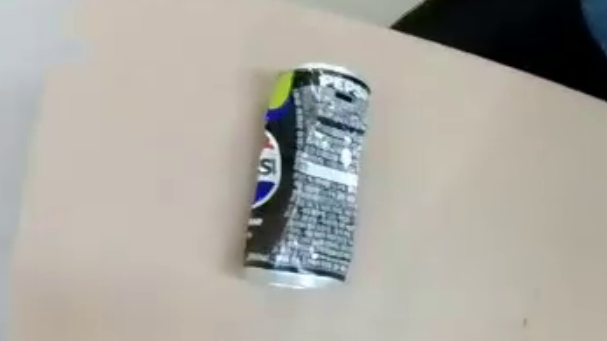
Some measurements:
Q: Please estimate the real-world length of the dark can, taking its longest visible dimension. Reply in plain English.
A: Tip to tip, the dark can measures about 11.2cm.
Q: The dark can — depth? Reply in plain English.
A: The distance between the camera and the dark can comes out to 31.4cm.
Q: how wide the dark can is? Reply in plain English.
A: A grasp on the dark can requires a jaw opening of about 5.3cm.
